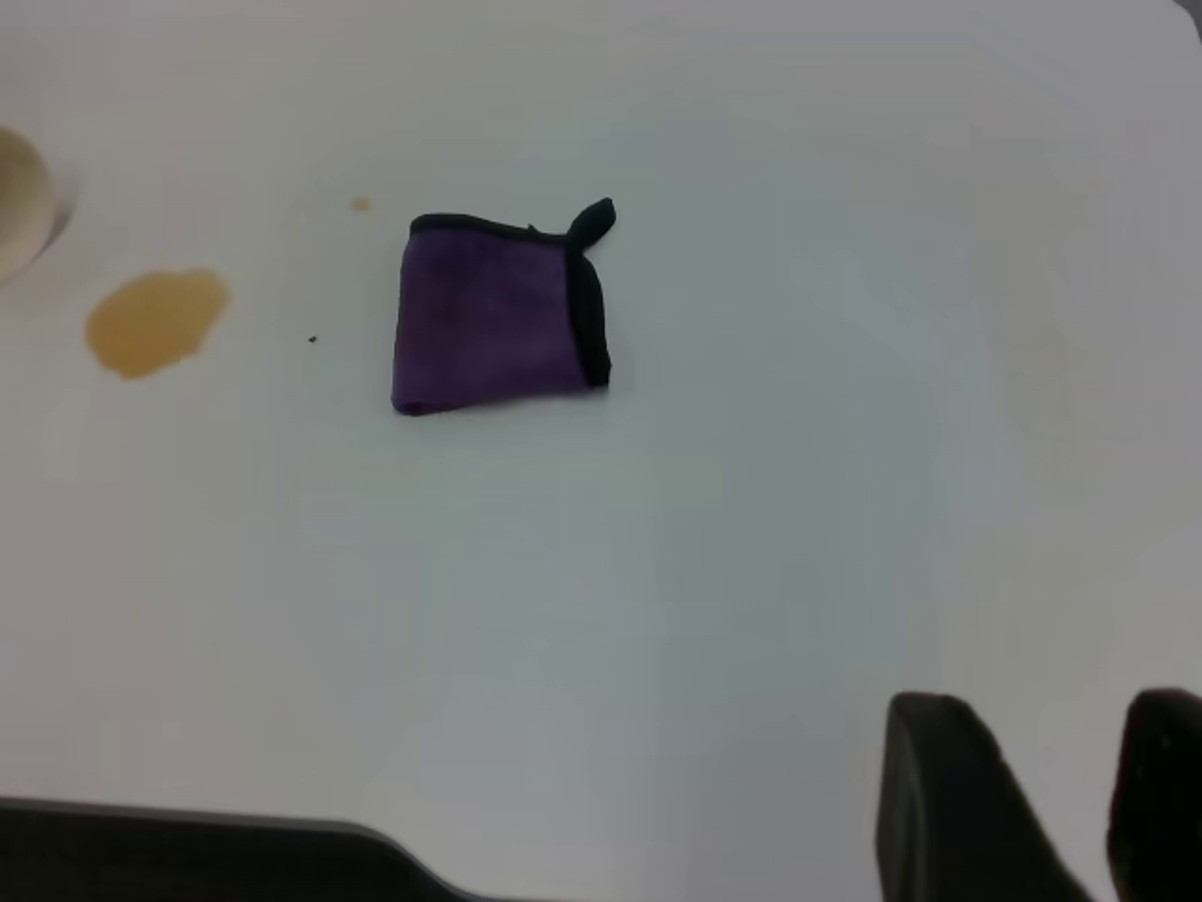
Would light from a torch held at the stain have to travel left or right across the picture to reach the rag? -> right
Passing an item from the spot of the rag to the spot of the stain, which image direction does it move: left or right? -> left
